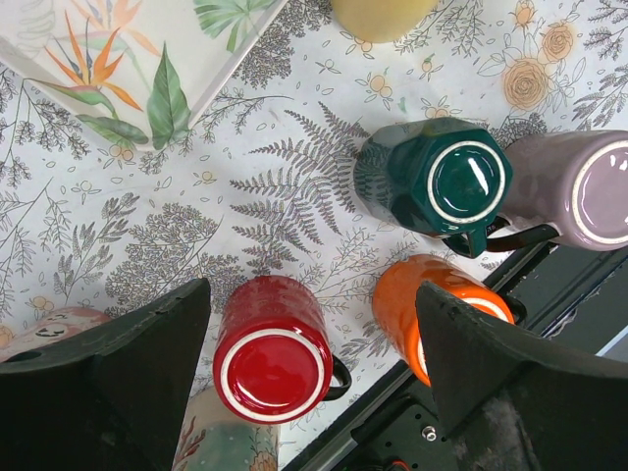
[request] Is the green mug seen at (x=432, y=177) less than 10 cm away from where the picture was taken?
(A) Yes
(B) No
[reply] (B) No
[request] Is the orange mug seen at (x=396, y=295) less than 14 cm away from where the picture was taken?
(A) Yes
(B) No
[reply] (B) No
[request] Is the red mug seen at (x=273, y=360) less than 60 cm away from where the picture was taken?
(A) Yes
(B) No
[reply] (A) Yes
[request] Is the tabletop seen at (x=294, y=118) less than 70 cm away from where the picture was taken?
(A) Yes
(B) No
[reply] (A) Yes
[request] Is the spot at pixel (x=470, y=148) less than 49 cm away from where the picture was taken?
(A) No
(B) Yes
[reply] (B) Yes
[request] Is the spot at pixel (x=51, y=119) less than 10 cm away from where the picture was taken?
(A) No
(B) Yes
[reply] (A) No
